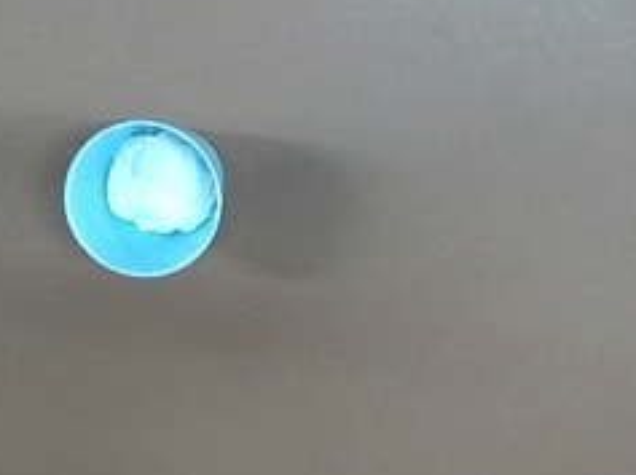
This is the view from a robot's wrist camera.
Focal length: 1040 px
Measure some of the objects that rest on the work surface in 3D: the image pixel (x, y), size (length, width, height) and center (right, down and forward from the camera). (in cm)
blue cup: [116, 245]; [7.9, 7.7, 5.7]; [-8.7, -2.4, 56.0] cm

